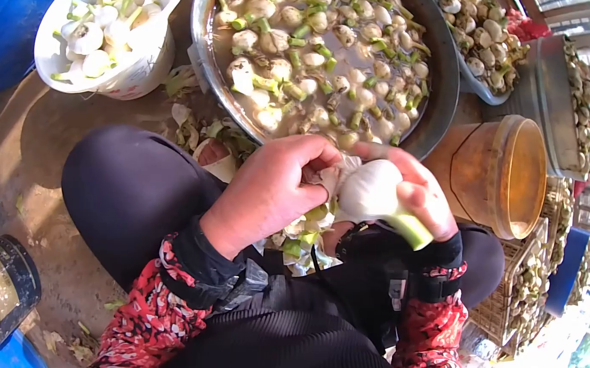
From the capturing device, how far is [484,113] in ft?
2.64

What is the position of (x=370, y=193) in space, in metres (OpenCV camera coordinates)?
(0.069, 0.009, 0.232)

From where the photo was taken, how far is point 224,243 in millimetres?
203

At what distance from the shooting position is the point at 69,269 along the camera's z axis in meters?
0.52

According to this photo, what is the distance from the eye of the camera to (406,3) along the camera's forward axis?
54.1 centimetres

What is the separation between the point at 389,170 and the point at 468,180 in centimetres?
43.7

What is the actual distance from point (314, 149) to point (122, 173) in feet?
0.57

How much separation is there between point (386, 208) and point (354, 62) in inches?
16.17

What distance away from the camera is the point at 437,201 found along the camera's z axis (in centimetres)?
25.5

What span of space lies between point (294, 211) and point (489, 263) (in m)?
0.33

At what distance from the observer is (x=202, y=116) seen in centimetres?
58.7

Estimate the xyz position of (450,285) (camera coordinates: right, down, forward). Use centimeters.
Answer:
(19.7, 12.2, 26.7)

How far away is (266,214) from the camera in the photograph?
8.16 inches

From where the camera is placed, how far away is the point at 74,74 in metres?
0.31

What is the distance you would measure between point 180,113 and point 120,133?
38.8cm

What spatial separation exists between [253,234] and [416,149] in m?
0.54

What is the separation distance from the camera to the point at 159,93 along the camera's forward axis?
0.55 meters

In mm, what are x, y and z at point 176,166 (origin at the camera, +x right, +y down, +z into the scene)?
(-120, -19, 246)
